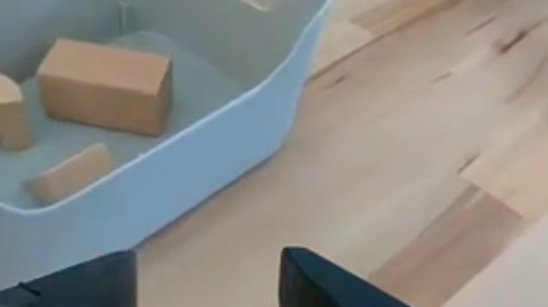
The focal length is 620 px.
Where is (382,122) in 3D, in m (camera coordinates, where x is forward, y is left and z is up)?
(0.330, -0.053, 0.015)

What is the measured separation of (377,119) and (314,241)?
88mm

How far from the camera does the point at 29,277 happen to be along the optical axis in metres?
0.209

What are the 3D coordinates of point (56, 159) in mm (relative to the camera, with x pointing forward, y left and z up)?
(279, 102, -3)

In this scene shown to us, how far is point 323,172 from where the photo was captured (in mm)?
302

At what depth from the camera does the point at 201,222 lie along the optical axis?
0.272m

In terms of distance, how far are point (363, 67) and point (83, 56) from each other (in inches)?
6.16

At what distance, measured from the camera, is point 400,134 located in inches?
12.83

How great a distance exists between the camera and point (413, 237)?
0.282 m

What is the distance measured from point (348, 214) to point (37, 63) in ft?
0.585

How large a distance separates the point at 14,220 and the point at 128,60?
0.424 feet

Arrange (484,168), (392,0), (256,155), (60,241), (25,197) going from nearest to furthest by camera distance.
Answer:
(60,241) → (25,197) → (256,155) → (484,168) → (392,0)

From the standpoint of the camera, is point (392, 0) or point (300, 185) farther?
point (392, 0)

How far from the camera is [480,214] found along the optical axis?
0.969 ft

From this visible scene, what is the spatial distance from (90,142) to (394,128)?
0.152m

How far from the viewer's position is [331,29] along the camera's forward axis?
0.383 m

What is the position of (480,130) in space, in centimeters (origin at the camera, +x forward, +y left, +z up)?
(33.5, -10.0, 1.1)

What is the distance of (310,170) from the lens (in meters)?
0.302

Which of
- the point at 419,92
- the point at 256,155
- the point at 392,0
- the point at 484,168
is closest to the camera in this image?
the point at 256,155

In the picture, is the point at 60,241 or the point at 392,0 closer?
the point at 60,241

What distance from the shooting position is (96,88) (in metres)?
0.281

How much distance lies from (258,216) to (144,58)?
3.70 inches

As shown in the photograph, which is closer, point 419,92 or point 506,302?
point 506,302
